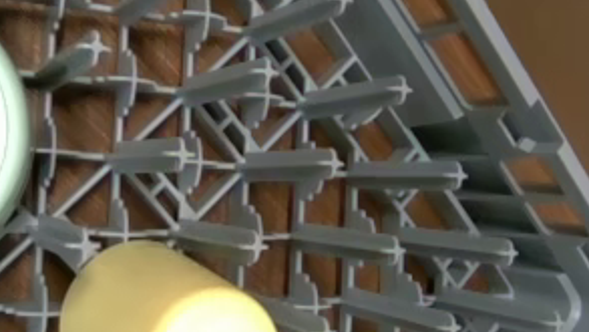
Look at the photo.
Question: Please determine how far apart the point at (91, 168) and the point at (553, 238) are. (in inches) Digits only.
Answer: 11

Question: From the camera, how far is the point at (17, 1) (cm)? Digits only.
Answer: 30

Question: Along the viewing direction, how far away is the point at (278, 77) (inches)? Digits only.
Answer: 15

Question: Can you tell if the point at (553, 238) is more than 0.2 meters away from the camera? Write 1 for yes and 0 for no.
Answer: 1

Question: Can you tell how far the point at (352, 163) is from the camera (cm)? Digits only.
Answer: 40

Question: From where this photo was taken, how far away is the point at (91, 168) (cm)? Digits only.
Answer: 32

